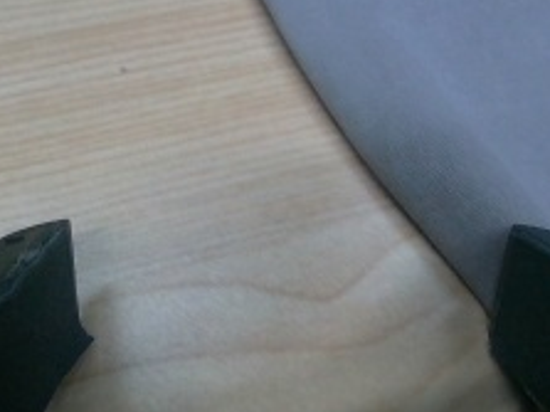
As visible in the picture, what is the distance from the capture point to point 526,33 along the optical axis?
0.15m

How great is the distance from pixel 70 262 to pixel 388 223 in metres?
0.07

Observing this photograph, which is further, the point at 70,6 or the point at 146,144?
the point at 70,6

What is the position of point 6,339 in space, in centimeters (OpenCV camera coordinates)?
(-3.5, 1.7, 6.6)

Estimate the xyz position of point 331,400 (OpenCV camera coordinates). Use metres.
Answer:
(0.010, 0.036, 0.097)

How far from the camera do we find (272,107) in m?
0.13

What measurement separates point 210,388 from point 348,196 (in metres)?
0.05

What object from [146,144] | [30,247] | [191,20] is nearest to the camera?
[30,247]

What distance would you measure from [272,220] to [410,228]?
29 mm

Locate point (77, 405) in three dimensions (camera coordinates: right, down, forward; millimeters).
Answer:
(-36, 37, 94)

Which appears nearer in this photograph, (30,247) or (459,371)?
(30,247)

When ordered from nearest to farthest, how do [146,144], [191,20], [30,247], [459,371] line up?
[30,247] < [459,371] < [146,144] < [191,20]

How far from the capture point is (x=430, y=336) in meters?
0.10

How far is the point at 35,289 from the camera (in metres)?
0.07

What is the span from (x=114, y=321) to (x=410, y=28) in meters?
0.10

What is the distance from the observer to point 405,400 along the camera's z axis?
0.10m

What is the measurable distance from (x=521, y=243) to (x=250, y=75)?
0.08m

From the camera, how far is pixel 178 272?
0.354 feet

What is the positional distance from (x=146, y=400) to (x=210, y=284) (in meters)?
0.03

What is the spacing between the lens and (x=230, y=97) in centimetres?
13.1

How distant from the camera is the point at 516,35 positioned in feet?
0.48

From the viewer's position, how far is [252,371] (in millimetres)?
99
